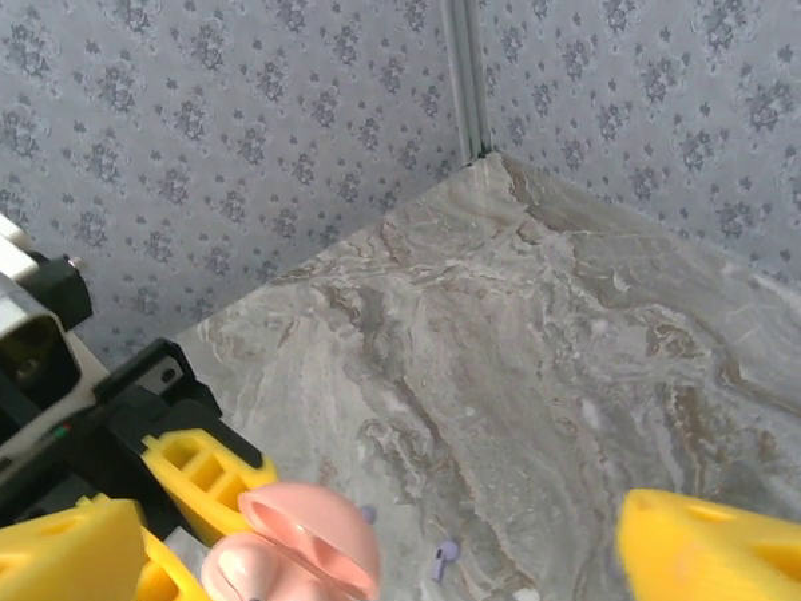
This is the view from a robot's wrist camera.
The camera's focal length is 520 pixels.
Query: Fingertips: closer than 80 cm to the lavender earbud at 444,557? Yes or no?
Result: yes
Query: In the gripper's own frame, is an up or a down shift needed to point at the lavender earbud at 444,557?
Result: down
